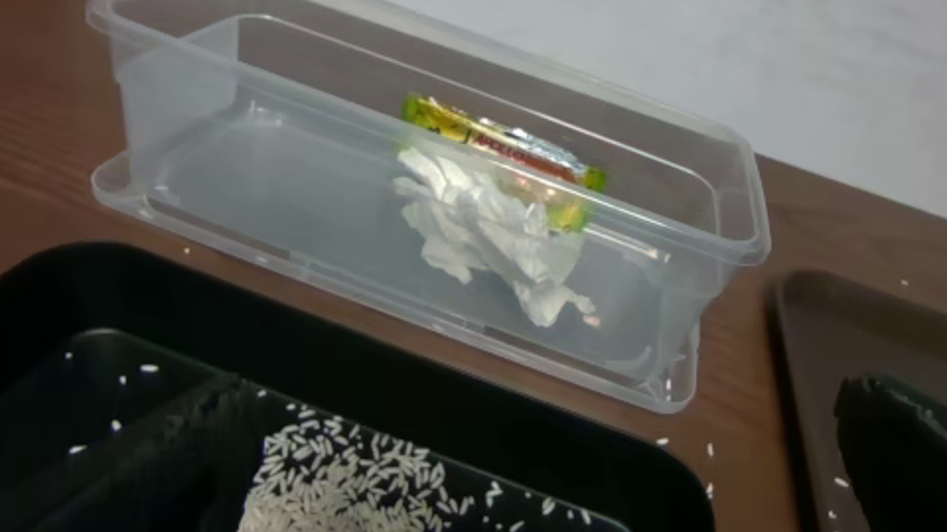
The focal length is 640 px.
* **remaining gripper advance to the black tray at pixel (97, 300):** 0.138 meters
* **side offset from the jaws to the black tray at pixel (97, 300):** 0.182 meters to the left
